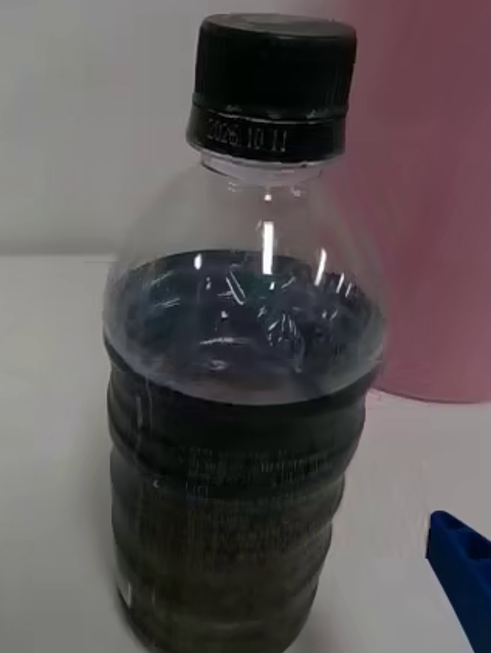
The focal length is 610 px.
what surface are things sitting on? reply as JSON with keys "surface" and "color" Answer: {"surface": "smooth flat surface", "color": "white"}
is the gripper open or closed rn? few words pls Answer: Can't tell, only one blue piece visible
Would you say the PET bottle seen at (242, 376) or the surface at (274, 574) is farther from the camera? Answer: The surface at (274, 574).
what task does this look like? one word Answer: Picking
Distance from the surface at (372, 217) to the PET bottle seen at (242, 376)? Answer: 0.184 m.
